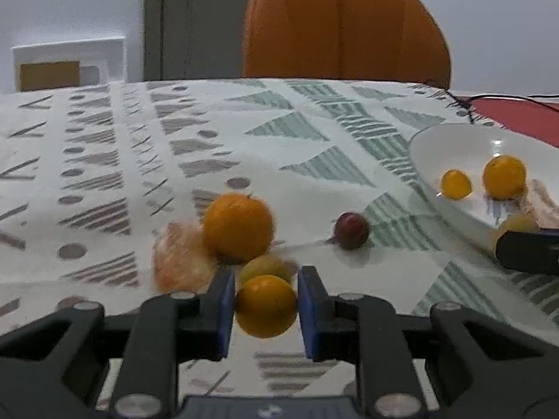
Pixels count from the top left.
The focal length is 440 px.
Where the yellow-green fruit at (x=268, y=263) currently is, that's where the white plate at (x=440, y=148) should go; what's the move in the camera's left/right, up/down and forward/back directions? Left: 5.9 in, down: 2.7 in and back: 5.4 in.
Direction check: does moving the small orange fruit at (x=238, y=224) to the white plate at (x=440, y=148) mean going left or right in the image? Right.
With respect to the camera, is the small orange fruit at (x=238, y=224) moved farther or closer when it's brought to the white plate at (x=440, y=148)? Farther.
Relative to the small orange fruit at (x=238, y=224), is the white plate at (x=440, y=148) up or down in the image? Up.
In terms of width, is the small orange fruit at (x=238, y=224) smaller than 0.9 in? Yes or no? No.
